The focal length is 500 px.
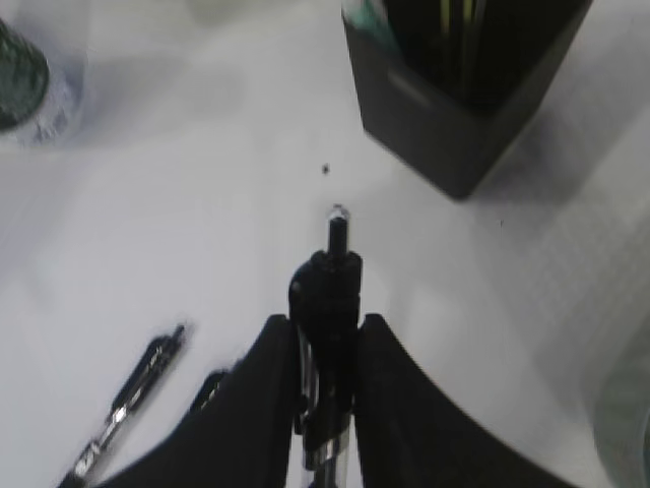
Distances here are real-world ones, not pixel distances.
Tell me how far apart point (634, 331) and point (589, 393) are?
3.9cm

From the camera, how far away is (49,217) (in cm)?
32.5

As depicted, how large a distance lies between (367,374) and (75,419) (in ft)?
0.852

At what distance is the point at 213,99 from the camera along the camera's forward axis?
0.328 metres

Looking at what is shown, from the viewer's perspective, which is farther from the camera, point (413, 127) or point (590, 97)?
point (590, 97)

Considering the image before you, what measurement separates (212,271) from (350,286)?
206mm

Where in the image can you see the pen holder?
(457,96)

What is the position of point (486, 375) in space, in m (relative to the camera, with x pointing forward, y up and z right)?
(0.259, -0.078, 0.083)

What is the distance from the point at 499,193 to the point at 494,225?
19 millimetres

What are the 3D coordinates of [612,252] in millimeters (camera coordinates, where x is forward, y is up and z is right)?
(264, -15, 150)

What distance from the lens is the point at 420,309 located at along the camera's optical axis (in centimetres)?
27.3

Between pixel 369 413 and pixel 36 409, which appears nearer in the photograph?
pixel 369 413

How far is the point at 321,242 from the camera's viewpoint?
11.47 inches

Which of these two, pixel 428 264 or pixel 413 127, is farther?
pixel 428 264

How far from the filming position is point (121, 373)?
0.291 metres

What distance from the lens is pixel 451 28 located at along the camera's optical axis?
24.4cm

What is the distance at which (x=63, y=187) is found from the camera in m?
0.328

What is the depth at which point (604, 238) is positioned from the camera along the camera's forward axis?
266mm
